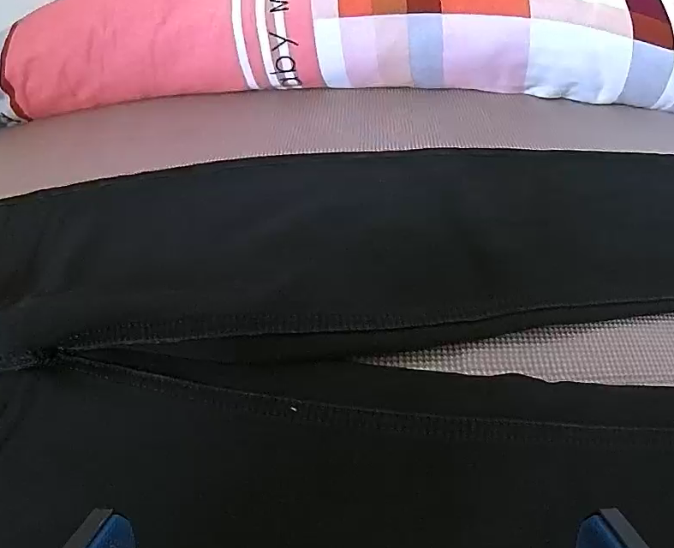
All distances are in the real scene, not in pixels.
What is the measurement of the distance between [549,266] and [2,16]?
0.688 meters

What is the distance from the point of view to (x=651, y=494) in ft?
0.606

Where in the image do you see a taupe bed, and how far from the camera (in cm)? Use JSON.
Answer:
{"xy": [616, 344], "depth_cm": 25.4}

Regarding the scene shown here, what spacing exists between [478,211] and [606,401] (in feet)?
0.509

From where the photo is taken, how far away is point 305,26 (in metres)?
0.443

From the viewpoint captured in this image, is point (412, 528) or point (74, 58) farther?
point (74, 58)

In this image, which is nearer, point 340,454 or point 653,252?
point 340,454

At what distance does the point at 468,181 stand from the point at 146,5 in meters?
0.366

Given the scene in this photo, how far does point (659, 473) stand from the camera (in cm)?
19.1

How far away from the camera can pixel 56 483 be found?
205 mm

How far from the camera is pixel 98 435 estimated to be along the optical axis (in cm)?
22.4

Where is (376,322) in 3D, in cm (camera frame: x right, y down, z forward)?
(2.0, 2.4, 26.4)

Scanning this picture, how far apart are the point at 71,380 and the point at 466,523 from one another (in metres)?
0.205

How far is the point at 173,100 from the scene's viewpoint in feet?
1.694

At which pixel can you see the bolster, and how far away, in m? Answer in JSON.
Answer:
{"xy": [359, 27], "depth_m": 0.438}

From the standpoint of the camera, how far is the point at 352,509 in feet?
0.637

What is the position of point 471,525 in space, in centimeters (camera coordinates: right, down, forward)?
(5.3, 9.7, 18.5)

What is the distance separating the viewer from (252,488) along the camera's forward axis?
203mm

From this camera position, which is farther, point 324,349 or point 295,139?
point 295,139
